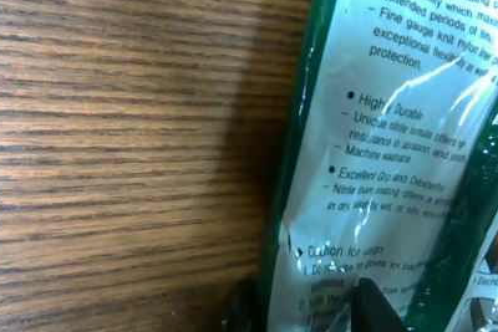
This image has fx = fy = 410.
In gripper-forward terms, how far away is the packet near [421, 13] from the tips in meters? Return JSON.
Answer:
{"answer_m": 0.021}
How far left or right should I steer the arm to line up with the packet near [421, 13] in meters? Return JSON. Count right as positive.
Answer:
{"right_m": 0.026}
How much do I need to move up or down, in my own frame, to center the gripper on the packet near [421, 13] in meters? Return JSON. Count up as positive.
Answer:
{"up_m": 0.063}
